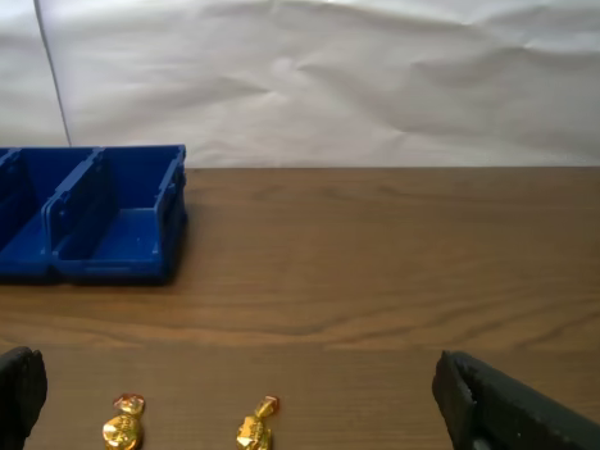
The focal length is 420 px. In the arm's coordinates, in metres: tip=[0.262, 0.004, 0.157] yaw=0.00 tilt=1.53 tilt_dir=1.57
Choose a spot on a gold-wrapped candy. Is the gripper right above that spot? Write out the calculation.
Gold-wrapped candy: pixel (122, 428)
Where the gripper would land: below the image
Error right in the image ≈ -0.082 m
Error up in the image ≈ 0.086 m
Image right, in the arm's axes = (cos(yaw), sin(yaw)) = (cos(0.00), sin(0.00)) = (1.000, 0.000)
Image up, in the arm's axes = (-sin(yaw), cos(yaw)) = (0.000, 1.000)
Move = error right × image right + error up × image up = -0.082 × (1.000, 0.000) + 0.086 × (0.000, 1.000) = (-0.082, 0.086) m
Target = tip + move = (0.262, 0.004) + (-0.082, 0.086) = (0.180, 0.090) m
Distance to move = √((-0.082)² + 0.086²) = 0.119 m
Lined up (within 0.02 m)? 0.119 ≥ 0.02, so no
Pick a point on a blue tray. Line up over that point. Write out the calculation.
Blue tray: pixel (71, 212)
Where the gripper would land: below the image
Error right in the image ≈ -0.163 m
Error up in the image ≈ 0.253 m
Image right, in the arm's axes = (cos(yaw), sin(yaw)) = (cos(0.00), sin(0.00)) = (1.000, 0.000)
Image up, in the arm's axes = (-sin(yaw), cos(yaw)) = (0.000, 1.000)
Move = error right × image right + error up × image up = -0.163 × (1.000, 0.000) + 0.253 × (0.000, 1.000) = (-0.163, 0.253) m
Target = tip + move = (0.262, 0.004) + (-0.163, 0.253) = (0.099, 0.257) m
Distance to move = √((-0.163)² + 0.253²) = 0.301 m
Lined up before the move (within 0.02 m)? 0.301 ≥ 0.02, so no
